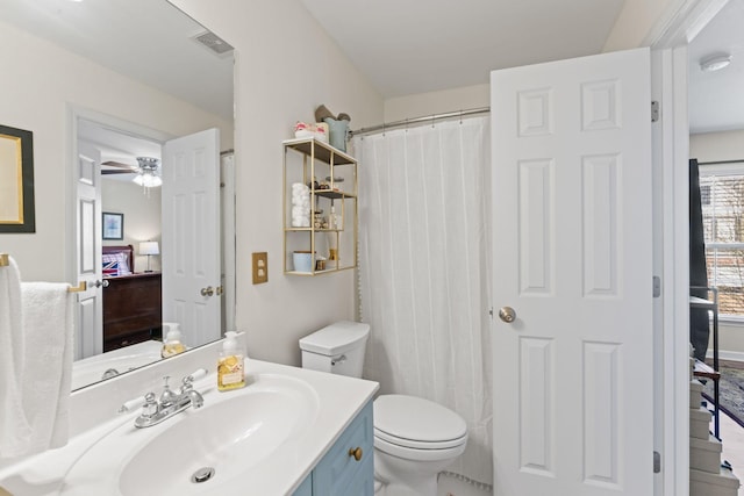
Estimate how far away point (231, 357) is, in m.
1.005
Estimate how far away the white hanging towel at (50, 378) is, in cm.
57.8
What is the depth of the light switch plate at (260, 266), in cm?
132.0
